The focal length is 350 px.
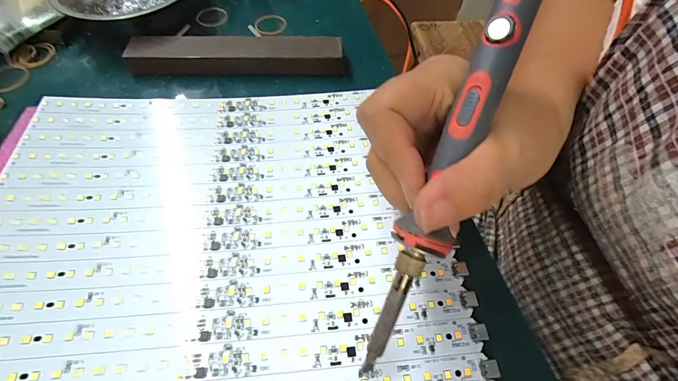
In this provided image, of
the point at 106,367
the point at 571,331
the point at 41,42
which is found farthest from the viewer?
the point at 41,42

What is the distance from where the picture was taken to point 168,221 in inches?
8.68

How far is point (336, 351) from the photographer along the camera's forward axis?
0.180m

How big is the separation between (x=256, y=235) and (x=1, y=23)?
32.2 centimetres

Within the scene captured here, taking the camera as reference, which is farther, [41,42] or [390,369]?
[41,42]

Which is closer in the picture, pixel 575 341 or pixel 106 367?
pixel 106 367

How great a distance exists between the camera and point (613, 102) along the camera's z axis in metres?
0.199

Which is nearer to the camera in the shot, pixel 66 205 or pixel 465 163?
pixel 465 163

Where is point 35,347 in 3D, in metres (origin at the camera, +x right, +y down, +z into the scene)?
(-0.153, 0.079, 0.177)

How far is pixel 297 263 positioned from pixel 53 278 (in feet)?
0.448

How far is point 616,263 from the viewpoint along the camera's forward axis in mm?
192

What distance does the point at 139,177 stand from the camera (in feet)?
0.783

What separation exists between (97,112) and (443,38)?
669 millimetres

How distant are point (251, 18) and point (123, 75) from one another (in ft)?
0.453

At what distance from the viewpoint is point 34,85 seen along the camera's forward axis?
0.314 meters

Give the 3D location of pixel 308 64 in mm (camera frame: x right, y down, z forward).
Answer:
(-27, -111, 308)

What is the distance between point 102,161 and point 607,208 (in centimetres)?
31.6

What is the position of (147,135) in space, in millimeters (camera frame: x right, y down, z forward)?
(-142, -41, 259)

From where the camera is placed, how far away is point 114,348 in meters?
0.179

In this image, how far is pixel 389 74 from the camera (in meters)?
0.323

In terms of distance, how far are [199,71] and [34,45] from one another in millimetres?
172

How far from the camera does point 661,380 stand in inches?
8.29

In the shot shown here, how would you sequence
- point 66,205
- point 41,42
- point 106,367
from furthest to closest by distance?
point 41,42
point 66,205
point 106,367
